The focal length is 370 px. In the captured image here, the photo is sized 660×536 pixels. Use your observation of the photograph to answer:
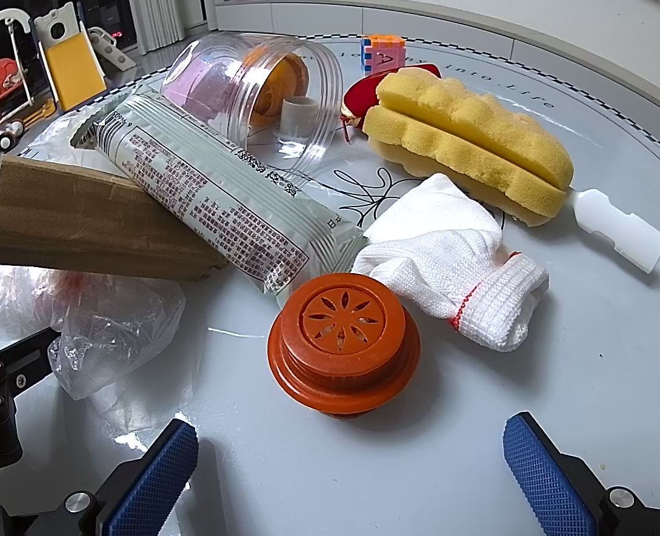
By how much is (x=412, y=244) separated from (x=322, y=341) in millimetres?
44

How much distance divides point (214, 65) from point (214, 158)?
0.197 feet

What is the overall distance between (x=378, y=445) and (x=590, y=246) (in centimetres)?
14.9

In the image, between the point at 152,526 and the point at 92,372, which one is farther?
the point at 92,372

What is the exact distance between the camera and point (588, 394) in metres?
0.106

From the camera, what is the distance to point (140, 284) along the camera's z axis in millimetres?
127

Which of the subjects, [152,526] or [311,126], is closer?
[152,526]

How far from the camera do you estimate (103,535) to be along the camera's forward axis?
51 millimetres

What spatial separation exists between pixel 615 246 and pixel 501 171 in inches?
2.69

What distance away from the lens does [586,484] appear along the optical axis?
5.9cm

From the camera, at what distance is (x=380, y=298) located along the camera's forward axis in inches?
3.95

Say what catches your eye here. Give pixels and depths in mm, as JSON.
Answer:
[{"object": "white glove", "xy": [454, 267], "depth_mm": 108}, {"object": "orange round lid", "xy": [345, 334], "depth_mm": 94}, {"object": "printed foil wrapper", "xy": [223, 194], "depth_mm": 123}]

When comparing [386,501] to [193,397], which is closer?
[386,501]

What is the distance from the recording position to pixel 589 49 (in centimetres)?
90.4

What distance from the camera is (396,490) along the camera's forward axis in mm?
92

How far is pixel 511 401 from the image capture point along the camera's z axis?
0.108 m

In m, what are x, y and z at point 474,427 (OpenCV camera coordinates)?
(0.046, 0.050, 0.103)

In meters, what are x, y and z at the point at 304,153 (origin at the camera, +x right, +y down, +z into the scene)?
(-0.015, -0.069, 0.215)
